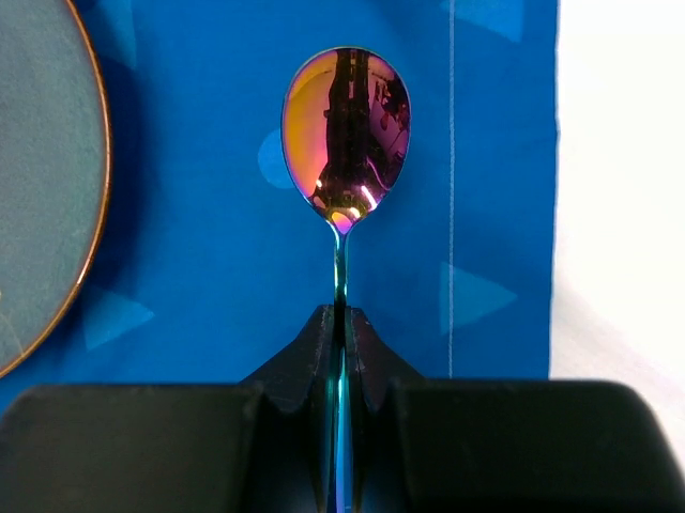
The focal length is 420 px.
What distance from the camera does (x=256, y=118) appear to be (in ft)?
0.57

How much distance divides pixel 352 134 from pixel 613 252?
0.429ft

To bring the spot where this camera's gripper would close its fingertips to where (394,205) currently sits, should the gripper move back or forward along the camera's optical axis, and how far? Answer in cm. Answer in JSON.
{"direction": "forward", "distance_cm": 2.7}

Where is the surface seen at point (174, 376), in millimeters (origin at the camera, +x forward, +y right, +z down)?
(186, -72, 54)

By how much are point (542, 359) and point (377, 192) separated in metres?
0.11

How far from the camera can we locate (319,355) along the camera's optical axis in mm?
95

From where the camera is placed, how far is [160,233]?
0.18 meters

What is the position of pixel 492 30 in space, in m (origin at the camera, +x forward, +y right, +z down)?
(0.168, 0.062, -0.090)

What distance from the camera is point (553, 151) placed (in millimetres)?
173

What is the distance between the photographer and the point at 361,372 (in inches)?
3.33

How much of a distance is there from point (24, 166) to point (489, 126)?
7.40 inches

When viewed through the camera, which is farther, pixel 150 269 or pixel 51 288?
pixel 150 269

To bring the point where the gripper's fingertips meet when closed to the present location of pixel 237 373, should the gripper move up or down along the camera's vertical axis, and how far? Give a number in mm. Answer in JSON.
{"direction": "down", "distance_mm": 31}

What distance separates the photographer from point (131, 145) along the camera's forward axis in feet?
0.57

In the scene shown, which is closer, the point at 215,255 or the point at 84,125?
the point at 84,125

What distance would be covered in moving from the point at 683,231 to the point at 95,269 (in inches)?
9.95

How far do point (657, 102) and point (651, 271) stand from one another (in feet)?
0.23

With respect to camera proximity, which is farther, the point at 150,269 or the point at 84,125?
the point at 150,269

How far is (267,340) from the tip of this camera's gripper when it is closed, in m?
0.05

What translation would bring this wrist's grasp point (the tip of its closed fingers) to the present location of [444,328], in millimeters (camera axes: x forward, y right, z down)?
(33, 46, 11)

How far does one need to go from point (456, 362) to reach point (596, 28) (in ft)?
0.49

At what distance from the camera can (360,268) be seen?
17.9cm

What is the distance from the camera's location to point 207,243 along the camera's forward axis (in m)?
0.18

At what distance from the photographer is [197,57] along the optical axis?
17.0cm

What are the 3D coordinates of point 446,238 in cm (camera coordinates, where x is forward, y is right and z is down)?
(17.7, 4.5, -0.7)
